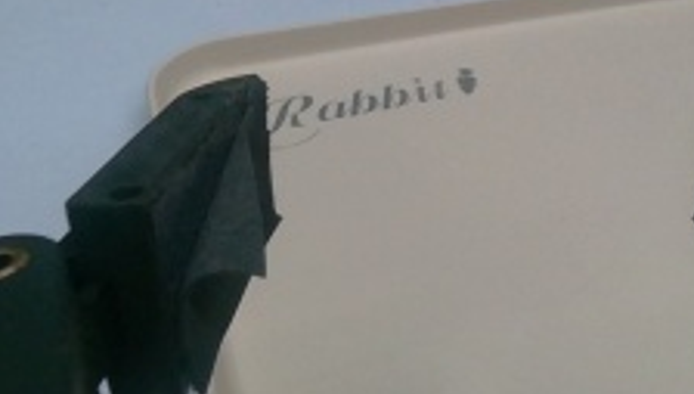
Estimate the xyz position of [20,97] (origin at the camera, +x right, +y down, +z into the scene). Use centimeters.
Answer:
(-13.0, -4.1, 29.2)

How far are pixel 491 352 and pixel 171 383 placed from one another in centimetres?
11.9

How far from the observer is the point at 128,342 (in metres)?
0.083

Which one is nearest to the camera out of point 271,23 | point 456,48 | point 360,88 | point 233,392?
point 233,392

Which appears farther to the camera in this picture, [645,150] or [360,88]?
[360,88]

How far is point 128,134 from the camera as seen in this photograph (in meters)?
0.270

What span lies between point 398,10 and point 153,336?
11.38 inches

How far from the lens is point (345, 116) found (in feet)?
0.879

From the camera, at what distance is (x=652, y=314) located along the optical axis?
0.191 meters

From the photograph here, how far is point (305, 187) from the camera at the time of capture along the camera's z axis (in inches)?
9.39

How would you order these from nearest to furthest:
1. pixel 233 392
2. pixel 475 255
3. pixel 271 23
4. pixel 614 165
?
pixel 233 392 → pixel 475 255 → pixel 614 165 → pixel 271 23

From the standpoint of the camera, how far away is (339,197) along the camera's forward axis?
0.234 meters

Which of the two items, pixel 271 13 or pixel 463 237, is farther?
pixel 271 13

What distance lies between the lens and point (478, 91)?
0.917ft

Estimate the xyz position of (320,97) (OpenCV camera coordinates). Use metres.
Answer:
(-0.010, -0.041, 0.278)

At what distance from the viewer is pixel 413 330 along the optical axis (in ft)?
0.632

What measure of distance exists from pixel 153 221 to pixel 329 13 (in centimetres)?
28.3

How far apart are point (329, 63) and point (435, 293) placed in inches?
5.29

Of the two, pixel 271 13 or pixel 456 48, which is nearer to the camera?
pixel 456 48

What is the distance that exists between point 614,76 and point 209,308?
0.247 meters

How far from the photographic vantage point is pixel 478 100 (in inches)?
10.80

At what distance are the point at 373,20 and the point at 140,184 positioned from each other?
0.245m

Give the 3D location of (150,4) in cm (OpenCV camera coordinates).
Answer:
(-9.8, -9.8, 35.3)
